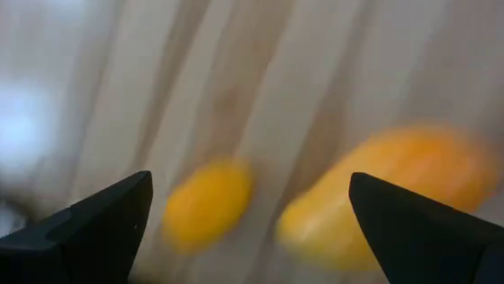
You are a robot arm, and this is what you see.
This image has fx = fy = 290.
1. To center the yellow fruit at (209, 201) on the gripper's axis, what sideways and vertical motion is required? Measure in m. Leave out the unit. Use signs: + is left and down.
(0.025, 0.078)
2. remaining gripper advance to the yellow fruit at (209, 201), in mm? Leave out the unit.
109
